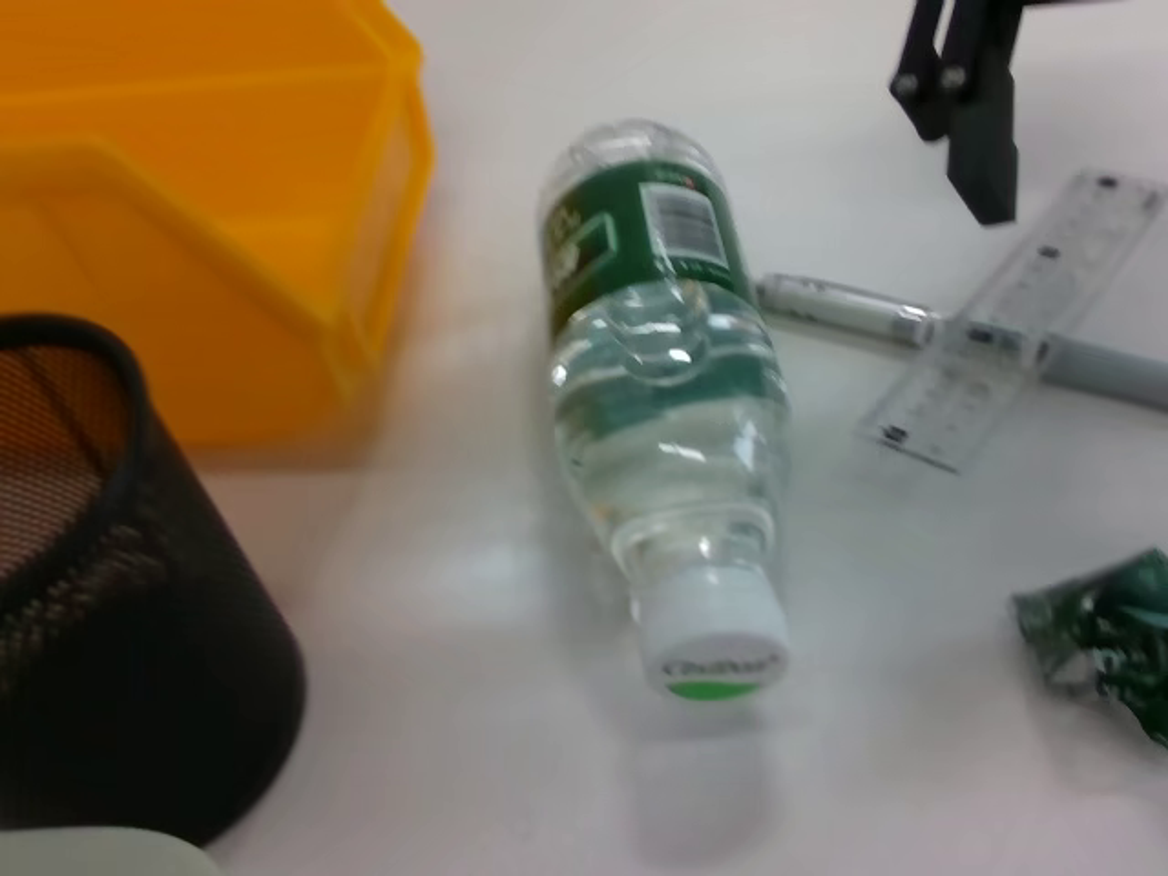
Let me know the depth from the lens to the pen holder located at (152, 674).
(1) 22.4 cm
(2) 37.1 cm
(1) 22.4 cm
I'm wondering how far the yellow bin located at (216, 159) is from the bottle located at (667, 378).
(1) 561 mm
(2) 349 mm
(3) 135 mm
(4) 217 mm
(4) 217 mm
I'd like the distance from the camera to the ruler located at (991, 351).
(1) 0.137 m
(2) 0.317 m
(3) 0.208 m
(2) 0.317 m
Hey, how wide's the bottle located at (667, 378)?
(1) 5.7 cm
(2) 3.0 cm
(1) 5.7 cm
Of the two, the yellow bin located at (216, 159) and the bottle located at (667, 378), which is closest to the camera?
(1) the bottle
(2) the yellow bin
(1) the bottle
